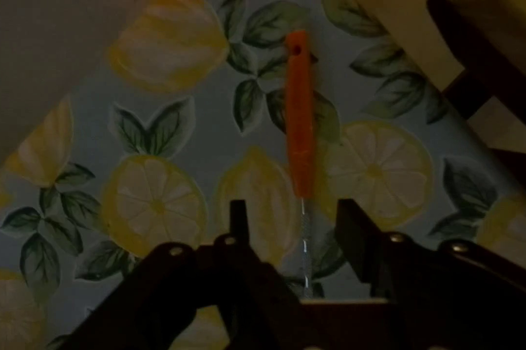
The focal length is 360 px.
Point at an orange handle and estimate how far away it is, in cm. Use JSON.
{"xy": [299, 95], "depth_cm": 22.4}
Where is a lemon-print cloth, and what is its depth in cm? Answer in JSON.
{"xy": [157, 145], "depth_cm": 24.9}
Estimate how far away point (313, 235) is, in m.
0.24
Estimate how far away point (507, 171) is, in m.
0.23
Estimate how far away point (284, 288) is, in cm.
9.3
